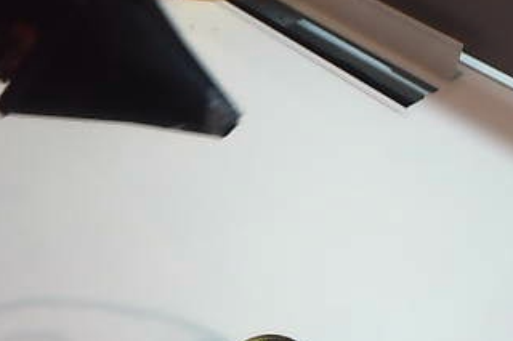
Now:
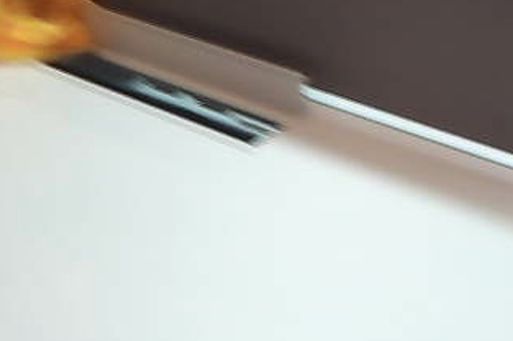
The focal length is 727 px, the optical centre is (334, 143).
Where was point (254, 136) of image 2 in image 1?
[408, 98]
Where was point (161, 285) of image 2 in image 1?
[317, 233]
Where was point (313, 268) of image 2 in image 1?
[449, 237]
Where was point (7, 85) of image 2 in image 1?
[197, 20]
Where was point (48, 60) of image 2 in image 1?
out of view
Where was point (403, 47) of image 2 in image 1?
out of view
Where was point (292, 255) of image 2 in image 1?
[432, 222]
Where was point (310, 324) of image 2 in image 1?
[440, 290]
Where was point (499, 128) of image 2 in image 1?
out of view
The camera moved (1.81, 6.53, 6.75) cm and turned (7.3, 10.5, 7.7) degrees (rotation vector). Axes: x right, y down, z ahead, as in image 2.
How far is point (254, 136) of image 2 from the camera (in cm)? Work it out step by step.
Match in image 1: (408, 98)
Lens distortion: small
With the camera's turn undone = (408, 98) rotated by (-7.3, -10.5, -7.7) degrees = (274, 190)
Parallax in y = 190 - 136 = 54 px
Pixels from centre = 190 - 143 = 47 px
Depth = (focal length × move down - pixels from centre × move ahead) / parallax = (727 × 6.53 - 47 × 6.75) / 54 = (4747.31 - 317.25) / 54 = 4430.06 / 54 = 82.0 cm
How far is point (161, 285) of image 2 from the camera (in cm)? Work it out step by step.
Match in image 1: (317, 233)
Lens distortion: small
With the camera's turn undone = (317, 233) rotated by (-7.3, -10.5, -7.7) degrees = (199, 343)
Parallax in y = 343 - 285 = 58 px
Pixels from centre = 343 - 143 = 200 px
Depth = (focal length × move down - pixels from centre × move ahead) / parallax = (727 × 6.53 - 200 × 6.75) / 58 = (4747.31 - 1350) / 58 = 3397.31 / 58 = 58.6 cm
